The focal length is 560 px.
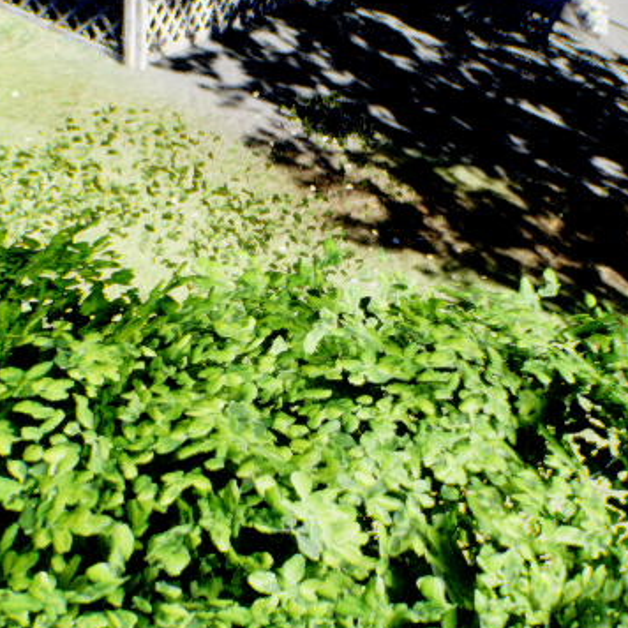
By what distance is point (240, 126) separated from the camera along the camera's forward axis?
295 inches

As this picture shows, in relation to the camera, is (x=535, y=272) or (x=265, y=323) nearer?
(x=265, y=323)

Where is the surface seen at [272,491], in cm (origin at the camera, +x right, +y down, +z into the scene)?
(-10, 42, 131)

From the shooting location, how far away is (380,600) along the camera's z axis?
4.17ft

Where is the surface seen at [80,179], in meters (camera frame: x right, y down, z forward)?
(-2.34, -1.34, 5.79)

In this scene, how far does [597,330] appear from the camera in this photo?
2.26 meters

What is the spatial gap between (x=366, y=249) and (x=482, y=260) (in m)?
1.47

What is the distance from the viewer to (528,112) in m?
10.7

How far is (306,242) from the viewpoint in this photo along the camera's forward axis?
597 cm

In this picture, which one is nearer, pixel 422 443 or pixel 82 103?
pixel 422 443

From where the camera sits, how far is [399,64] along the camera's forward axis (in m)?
10.8

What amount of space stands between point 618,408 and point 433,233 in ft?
16.0

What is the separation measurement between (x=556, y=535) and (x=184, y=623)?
107 centimetres

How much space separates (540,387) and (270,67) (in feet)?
26.8

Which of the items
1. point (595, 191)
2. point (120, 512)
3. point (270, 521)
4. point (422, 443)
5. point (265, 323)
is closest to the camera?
point (270, 521)

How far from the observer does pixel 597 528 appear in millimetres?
1798

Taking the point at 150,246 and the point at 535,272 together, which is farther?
the point at 535,272

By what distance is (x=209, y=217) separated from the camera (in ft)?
19.0

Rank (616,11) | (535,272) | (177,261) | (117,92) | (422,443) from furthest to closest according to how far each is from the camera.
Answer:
(616,11)
(117,92)
(535,272)
(177,261)
(422,443)

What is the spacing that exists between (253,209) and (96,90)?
284 cm

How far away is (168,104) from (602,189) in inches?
261

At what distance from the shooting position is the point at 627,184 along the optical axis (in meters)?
9.41

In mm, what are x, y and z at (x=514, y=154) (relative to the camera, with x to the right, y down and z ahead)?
(3206, -2529, 9108)
